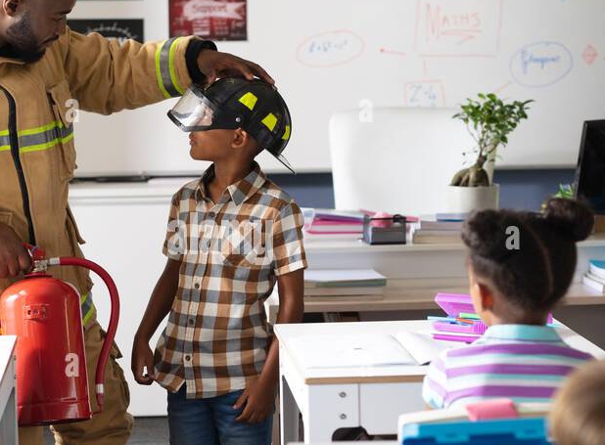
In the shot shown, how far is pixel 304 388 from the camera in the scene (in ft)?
8.26

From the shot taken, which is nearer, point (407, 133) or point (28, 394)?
point (28, 394)

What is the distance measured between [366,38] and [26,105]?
260cm

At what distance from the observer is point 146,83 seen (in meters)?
3.21

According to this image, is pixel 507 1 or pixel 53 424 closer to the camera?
pixel 53 424

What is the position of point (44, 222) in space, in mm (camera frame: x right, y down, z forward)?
(-566, -1, 2982)

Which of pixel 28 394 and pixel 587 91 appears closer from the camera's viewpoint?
pixel 28 394

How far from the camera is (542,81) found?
544cm

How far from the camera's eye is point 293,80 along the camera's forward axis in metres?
5.35

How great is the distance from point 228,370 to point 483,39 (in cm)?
283

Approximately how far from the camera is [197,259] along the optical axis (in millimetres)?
2931

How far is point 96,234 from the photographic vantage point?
193 inches

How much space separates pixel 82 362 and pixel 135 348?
22cm

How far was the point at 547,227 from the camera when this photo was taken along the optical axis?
2.35m

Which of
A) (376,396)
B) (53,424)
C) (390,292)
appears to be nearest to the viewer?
(376,396)

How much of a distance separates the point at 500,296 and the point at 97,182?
10.6ft

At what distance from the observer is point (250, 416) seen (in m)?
2.86

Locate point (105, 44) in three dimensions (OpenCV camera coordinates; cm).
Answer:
(-47, -42, 327)

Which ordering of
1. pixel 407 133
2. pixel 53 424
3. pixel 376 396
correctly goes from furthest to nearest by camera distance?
pixel 407 133 > pixel 53 424 > pixel 376 396

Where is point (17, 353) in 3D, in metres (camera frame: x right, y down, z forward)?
(-0.59, 0.27, 2.78)

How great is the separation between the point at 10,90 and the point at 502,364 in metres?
1.31

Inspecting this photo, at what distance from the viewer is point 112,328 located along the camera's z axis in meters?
2.82

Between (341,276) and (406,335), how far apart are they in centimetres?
100
